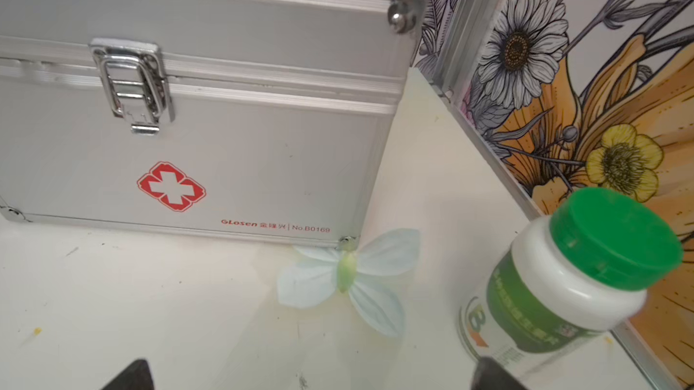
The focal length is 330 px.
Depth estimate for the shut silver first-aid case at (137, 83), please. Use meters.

About 0.154m.

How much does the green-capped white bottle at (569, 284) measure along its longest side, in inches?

About 4.4in.

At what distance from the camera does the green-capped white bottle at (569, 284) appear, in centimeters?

About 13.7cm.

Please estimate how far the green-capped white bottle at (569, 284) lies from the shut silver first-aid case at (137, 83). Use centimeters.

About 20.9cm.

